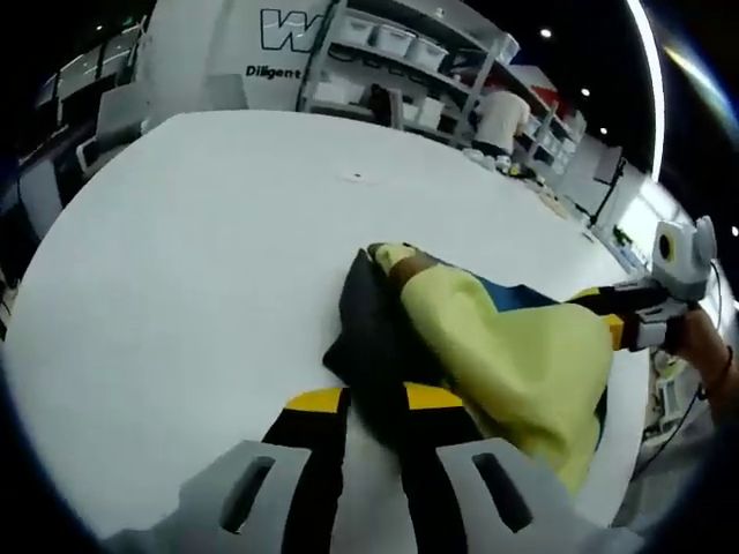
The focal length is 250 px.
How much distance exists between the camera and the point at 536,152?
2.913 meters

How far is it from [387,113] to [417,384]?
193.3 centimetres

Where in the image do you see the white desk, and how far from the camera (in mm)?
[173,231], 164 mm

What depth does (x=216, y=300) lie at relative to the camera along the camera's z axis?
0.138 metres

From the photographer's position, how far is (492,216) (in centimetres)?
42.6

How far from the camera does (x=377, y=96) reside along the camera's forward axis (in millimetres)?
1678

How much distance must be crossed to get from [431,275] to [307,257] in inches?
3.98

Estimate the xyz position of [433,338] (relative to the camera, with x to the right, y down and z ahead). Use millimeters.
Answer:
(29, 31, 116)

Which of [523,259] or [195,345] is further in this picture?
[523,259]

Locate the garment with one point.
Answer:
(485, 346)

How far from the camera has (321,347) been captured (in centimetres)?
14.2

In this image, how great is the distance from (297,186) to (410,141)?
638 millimetres

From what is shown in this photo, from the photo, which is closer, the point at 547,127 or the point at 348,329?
the point at 348,329

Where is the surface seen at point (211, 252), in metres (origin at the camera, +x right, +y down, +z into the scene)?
(-0.131, -0.020, 0.164)

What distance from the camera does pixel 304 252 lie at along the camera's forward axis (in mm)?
197

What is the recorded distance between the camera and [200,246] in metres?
0.164

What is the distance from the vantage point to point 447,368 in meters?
0.110

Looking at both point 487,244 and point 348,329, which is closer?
point 348,329

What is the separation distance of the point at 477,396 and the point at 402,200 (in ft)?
0.945
